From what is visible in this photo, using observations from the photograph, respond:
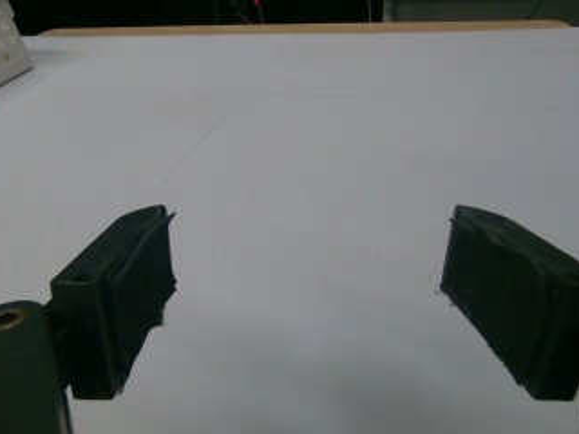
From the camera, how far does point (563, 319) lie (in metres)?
0.068

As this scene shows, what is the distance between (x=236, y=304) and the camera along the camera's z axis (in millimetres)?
181

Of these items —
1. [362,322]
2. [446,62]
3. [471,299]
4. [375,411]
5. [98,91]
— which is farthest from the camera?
[98,91]

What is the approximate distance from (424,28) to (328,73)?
164 mm

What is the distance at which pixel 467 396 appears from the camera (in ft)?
0.465

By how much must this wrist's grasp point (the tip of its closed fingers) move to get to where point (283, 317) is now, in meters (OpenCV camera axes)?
(-0.008, 0.038, 0.061)

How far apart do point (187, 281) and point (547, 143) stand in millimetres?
229

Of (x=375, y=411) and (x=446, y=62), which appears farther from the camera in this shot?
(x=446, y=62)

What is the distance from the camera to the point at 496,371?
148mm

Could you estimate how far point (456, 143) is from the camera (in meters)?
0.257

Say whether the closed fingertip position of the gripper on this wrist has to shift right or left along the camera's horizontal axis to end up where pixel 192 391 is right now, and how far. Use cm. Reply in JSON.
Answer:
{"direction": "left", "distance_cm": 4.3}

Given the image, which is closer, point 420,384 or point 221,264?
point 420,384

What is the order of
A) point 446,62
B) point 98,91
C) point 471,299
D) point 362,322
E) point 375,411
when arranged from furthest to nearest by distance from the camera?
point 98,91, point 446,62, point 362,322, point 375,411, point 471,299

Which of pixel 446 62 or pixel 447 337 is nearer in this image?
pixel 447 337

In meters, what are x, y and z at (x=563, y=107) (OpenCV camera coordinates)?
(0.187, -0.075, 0.273)

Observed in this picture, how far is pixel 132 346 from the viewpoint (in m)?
0.075

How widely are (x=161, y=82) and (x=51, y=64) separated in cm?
19.4

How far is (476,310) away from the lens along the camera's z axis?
3.56 inches

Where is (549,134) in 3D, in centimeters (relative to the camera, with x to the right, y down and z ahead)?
(16.4, -5.2, 25.3)

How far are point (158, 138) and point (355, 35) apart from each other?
25.0cm

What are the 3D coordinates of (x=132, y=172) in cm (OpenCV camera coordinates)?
(-11.0, -3.1, 27.1)

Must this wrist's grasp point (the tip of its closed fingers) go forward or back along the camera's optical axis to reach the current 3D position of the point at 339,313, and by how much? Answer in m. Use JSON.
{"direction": "forward", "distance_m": 0.060}

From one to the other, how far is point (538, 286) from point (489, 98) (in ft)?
0.864

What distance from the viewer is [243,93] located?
0.346 metres

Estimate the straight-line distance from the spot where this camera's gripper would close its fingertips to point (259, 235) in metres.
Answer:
0.102

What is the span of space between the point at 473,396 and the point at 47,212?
25.5 cm

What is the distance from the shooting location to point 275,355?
0.529 feet
